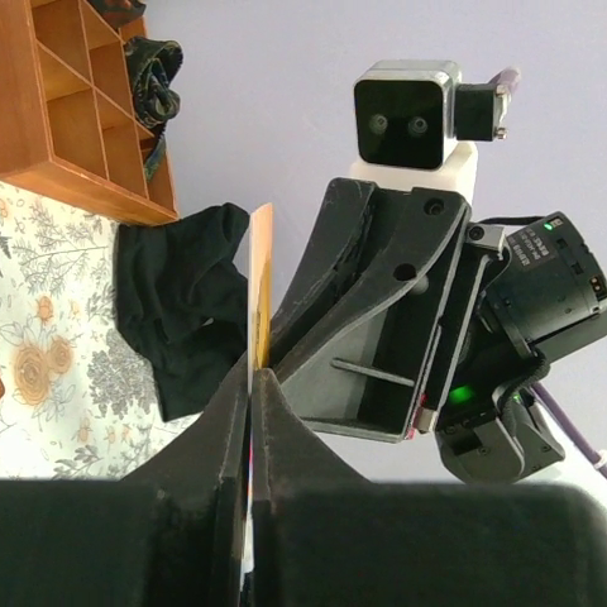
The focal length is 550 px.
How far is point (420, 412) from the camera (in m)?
0.220
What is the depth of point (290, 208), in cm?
76.9
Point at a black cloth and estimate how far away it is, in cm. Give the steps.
Location: (182, 310)
Endpoints: (180, 219), (180, 416)
Size in the image = 416 - 219 = 197 px
Actual size ≈ 23.4 cm
Depth = focal length * actual size / size in the image = 550 * 23.4 / 197 = 65.3 cm
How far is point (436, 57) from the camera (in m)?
0.713
